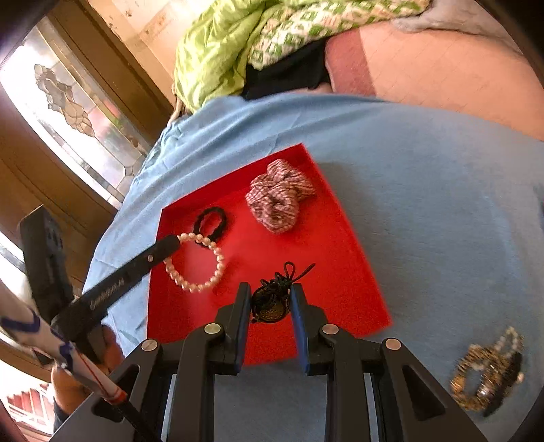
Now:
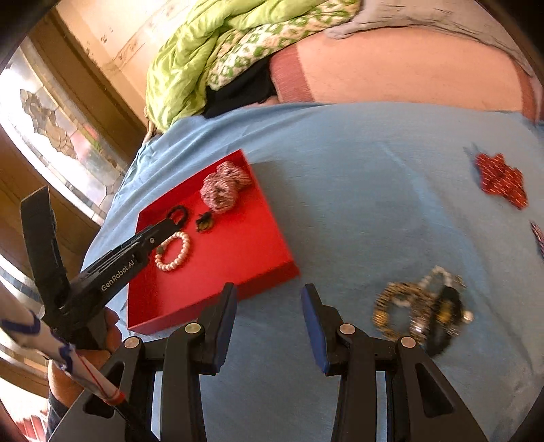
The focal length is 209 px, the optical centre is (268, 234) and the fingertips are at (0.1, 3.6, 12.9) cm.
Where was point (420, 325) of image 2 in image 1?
[487, 388]
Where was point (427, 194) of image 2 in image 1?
[508, 238]
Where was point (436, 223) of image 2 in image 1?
[514, 275]
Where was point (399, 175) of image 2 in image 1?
[483, 210]
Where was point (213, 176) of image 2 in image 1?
[263, 179]
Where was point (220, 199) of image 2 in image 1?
[277, 214]
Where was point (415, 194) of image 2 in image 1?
[498, 237]
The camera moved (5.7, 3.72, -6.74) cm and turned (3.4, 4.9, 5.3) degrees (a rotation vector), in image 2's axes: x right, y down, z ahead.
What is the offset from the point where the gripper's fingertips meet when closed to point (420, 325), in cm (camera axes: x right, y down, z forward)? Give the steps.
In image 1: (487, 388)
Lens distortion: too large to triangulate
Depth ≈ 13.1 cm
Right of the camera ≈ 13.0 cm
Down from the camera ≈ 7.7 cm
Offset = (right, down, depth) - fingertips = (13.0, 7.7, 13.1) - (0.1, 3.6, 12.9) = (12.9, 4.1, 0.2) cm
If I closed now, would that point be between the fingertips? no
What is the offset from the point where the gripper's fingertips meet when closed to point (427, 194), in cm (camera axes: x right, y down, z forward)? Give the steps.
In image 1: (508, 238)
Lens distortion: too large to triangulate
Depth ≈ 19.5 cm
Right of the camera ≈ 19.1 cm
Down from the camera ≈ -4.9 cm
Offset = (right, down, depth) - fingertips = (19.1, -4.9, 19.5) - (0.1, 3.6, 12.9) = (19.0, -8.5, 6.6) cm
If I closed now, would that point be between the fingertips? no
